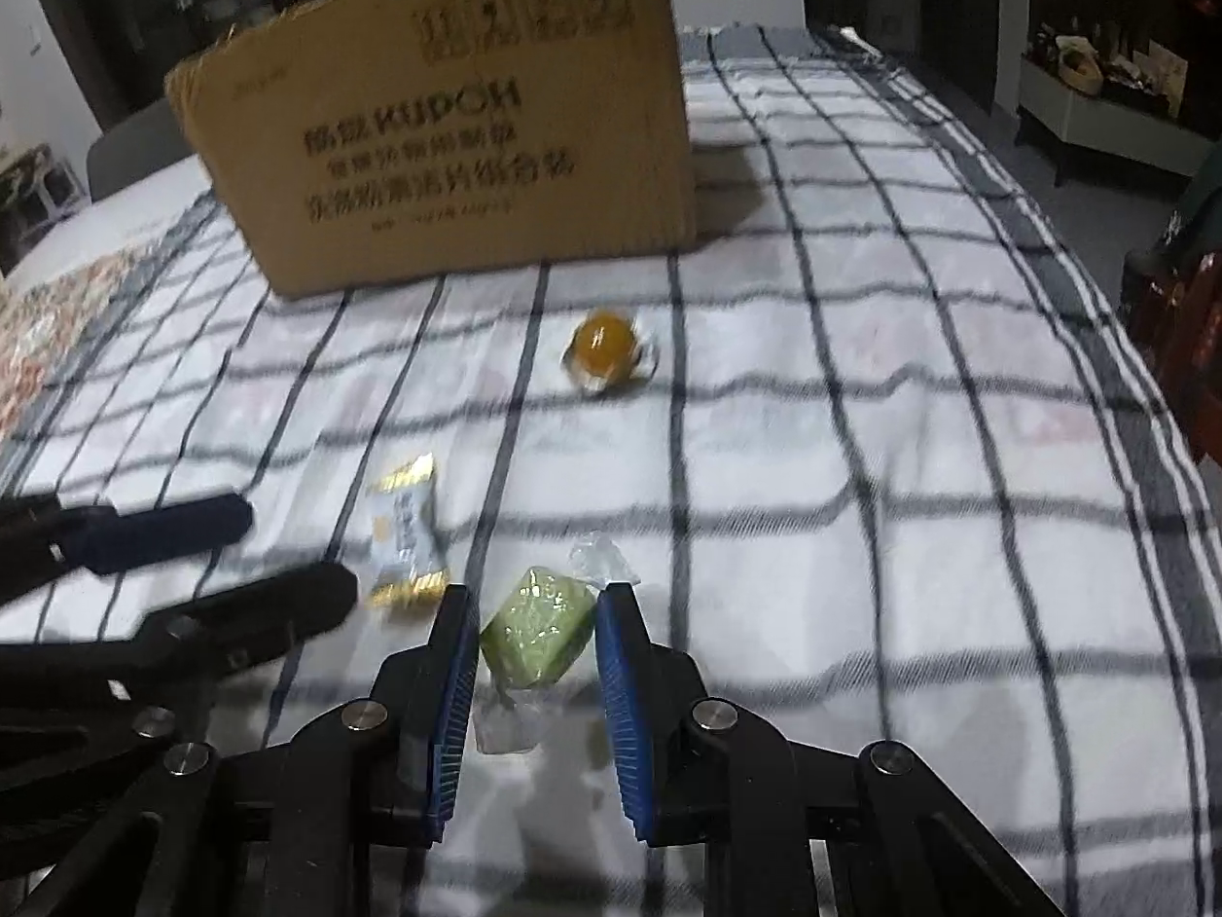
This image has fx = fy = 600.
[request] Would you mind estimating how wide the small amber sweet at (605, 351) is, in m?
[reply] 0.026 m, roughly.
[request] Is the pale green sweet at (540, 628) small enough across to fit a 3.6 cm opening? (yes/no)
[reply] yes
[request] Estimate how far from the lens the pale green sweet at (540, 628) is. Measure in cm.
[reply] It's roughly 12.3 cm from the lens.
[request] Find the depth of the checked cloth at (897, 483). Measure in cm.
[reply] The depth is 16.6 cm.
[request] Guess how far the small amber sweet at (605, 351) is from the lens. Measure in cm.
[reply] About 21.7 cm.
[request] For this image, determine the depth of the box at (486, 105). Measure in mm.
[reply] About 215 mm from the camera.
